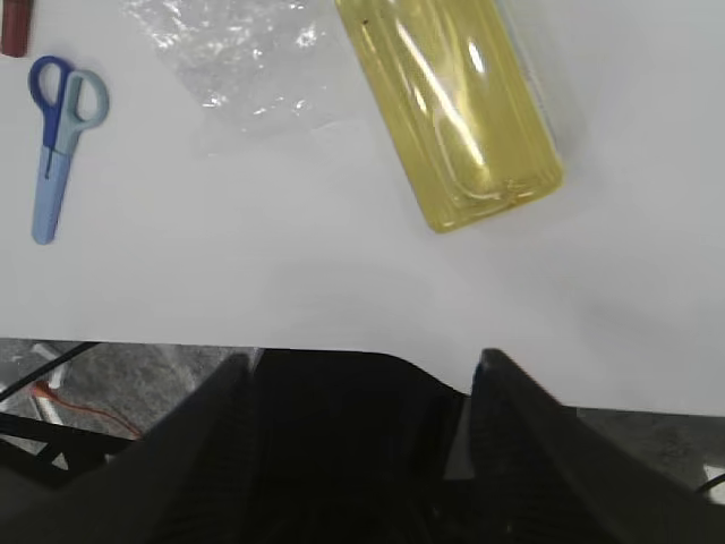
Poking the yellow bottle near (438,61) so it drifts toward the blue scissors: left or right side, as the camera sees it?
Right
Where should a robot be, left or right of the blue scissors, to push it away from the side edge of the picture it's nearest?
Left
If the lens is focused on the blue scissors, should I tell the photographer to turn the focus farther or nearer to sharpen the yellow bottle near (438,61)?
Nearer
